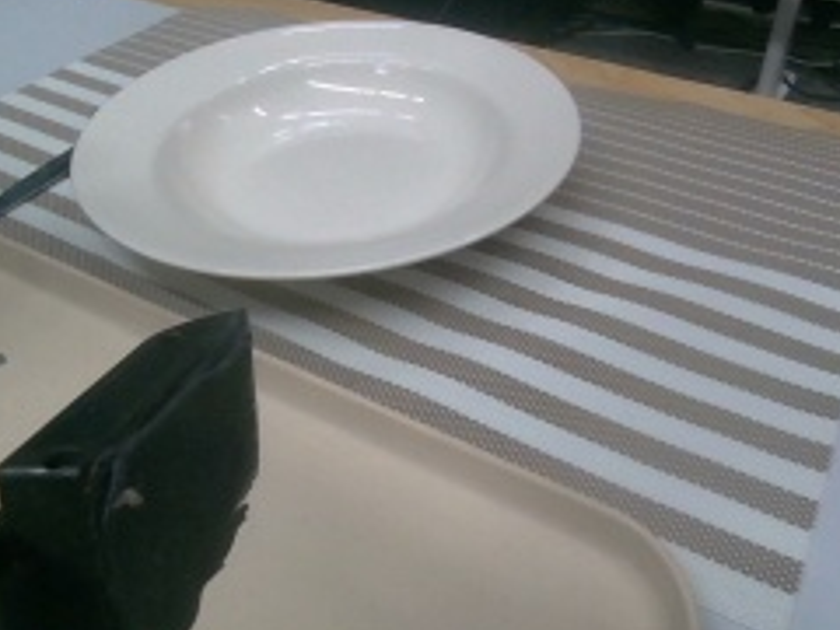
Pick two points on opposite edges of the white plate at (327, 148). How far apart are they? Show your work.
Real span ≈ 20.6 cm
Edges: (73, 168), (580, 132)
Span in pixels = √((580 - 73)² + (168 - 132)²) = 508 px
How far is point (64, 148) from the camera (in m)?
0.381
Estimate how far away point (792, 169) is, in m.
0.362
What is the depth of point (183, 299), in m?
0.296
